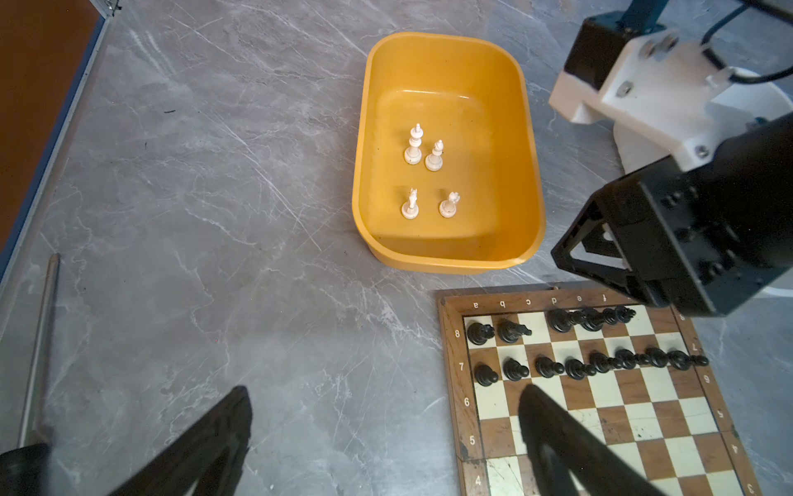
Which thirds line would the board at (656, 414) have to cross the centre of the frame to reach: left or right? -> left
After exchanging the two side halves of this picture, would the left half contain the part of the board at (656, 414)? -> yes
